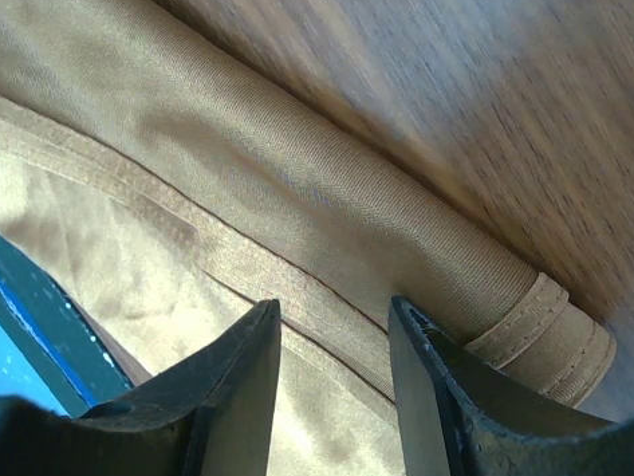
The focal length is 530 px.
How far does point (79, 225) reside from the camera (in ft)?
0.740

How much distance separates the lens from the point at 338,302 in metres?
0.160

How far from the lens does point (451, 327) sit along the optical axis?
0.436 feet

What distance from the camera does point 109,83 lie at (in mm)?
166

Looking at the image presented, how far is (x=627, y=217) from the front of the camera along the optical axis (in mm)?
103

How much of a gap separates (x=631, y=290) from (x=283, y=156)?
3.49 inches

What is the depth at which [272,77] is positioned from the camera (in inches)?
5.47

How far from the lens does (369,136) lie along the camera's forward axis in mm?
130

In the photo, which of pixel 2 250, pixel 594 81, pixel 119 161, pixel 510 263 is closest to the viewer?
pixel 594 81

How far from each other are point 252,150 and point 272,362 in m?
0.057

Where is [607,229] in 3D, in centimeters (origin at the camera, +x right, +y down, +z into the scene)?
(6.0, -0.2, 10.7)

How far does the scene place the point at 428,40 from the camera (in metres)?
0.110

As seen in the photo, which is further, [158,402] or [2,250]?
[2,250]

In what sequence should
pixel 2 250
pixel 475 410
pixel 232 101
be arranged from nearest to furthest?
1. pixel 475 410
2. pixel 232 101
3. pixel 2 250

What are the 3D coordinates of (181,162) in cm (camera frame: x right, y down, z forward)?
(-4.2, -2.3, 16.7)

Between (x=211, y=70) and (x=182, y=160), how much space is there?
0.035 m

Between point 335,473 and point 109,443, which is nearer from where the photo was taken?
point 109,443

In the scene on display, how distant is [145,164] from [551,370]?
0.138 m

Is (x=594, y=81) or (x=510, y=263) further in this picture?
(x=510, y=263)

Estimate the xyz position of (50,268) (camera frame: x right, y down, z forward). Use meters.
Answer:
(-0.125, 0.014, 0.251)

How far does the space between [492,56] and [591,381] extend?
7.7 cm

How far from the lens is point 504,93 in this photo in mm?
106

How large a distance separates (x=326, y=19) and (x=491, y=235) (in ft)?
0.207
